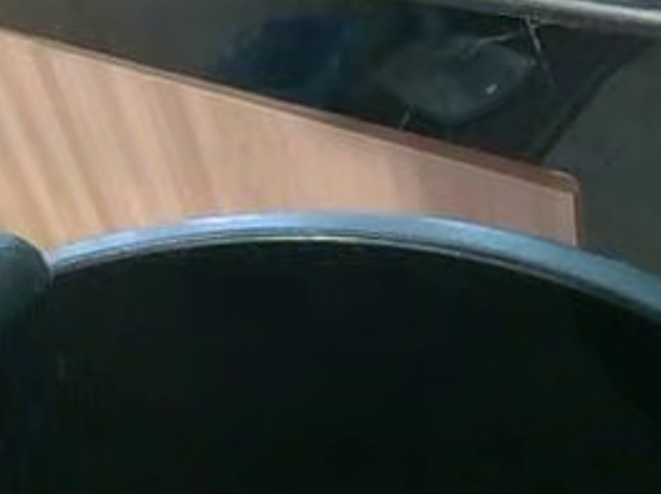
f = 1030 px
camera depth of the surface at x=596, y=74 (cm): 45
the surface at x=92, y=36/the surface at x=356, y=255 farther from lens: surface at x=92, y=36
farther from lens, the surface at x=659, y=41 or the surface at x=261, y=268: surface at x=659, y=41
camera-to-surface at x=195, y=94 distance (cm): 71
depth reading for the surface at x=546, y=313 (cm): 19
real distance the surface at x=195, y=94 to the surface at x=356, y=255 (cm): 52
the surface at x=92, y=36 distance from the surface at x=596, y=74 (cm): 42
